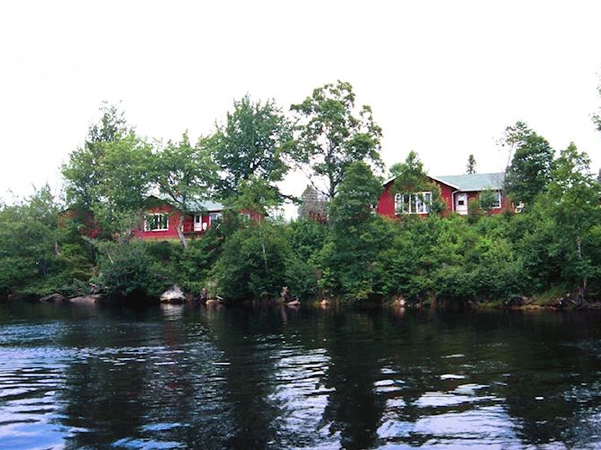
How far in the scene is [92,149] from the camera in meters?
66.1

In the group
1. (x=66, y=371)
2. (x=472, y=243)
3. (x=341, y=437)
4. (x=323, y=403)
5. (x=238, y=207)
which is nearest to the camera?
(x=341, y=437)

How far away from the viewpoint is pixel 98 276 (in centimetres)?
5261

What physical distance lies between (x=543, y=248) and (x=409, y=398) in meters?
27.3

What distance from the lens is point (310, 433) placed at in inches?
400

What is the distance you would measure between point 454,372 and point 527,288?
2343cm

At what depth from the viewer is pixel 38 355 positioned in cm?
1999

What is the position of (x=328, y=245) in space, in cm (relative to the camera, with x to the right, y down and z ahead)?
(220, 160, 4407)

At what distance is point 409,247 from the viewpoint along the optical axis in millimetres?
41551

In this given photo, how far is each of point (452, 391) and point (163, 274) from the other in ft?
136

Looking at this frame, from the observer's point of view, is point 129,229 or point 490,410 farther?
point 129,229

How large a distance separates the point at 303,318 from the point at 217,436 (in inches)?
923

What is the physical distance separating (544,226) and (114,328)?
27681 mm

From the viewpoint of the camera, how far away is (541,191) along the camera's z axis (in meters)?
47.5

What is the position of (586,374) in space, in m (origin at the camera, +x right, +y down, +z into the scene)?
(7.49, 3.93, 14.65)

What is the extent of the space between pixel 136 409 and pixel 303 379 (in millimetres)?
4628

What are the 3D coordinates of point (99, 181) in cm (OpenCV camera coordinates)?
(-2242, -488, 6223)

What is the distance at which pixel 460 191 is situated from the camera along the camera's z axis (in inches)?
2225

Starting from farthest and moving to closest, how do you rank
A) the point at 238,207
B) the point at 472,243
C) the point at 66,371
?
the point at 238,207 → the point at 472,243 → the point at 66,371

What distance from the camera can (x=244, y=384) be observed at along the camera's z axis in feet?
47.4

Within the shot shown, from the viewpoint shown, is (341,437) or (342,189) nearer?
(341,437)

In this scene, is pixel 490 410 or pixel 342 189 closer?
pixel 490 410

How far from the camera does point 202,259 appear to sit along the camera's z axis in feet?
169
